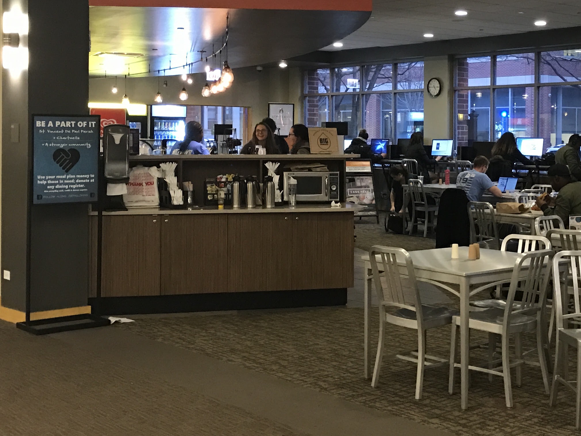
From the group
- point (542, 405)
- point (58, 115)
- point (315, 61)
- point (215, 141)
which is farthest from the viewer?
point (315, 61)

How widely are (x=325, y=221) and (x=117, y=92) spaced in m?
14.9

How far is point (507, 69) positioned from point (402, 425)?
499 inches

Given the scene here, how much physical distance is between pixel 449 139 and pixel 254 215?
10.0m

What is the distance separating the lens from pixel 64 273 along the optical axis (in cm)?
728

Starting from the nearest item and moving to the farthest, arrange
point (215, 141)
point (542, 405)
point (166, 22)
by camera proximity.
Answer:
point (542, 405) < point (166, 22) < point (215, 141)

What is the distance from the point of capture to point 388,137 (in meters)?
19.3

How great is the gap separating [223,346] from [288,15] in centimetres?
352

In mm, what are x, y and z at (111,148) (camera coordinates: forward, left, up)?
(7397, 1410, 559)

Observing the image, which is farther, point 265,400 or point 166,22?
point 166,22

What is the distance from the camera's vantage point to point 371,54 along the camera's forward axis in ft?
61.9

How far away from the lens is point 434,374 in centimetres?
575

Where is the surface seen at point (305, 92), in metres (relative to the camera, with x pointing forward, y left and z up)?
(21.07, -0.35, 2.91)

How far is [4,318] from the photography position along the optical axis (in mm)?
7518

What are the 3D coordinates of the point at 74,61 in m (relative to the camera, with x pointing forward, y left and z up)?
(7.24, 1.68, 1.22)

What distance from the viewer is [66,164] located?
23.1 ft

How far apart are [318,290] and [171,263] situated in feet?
4.15

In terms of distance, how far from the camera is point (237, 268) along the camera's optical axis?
764cm

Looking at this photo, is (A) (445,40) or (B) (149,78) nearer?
(A) (445,40)

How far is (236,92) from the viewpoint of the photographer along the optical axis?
20590 millimetres

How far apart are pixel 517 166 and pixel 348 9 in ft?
23.4

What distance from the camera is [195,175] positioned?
26.2ft
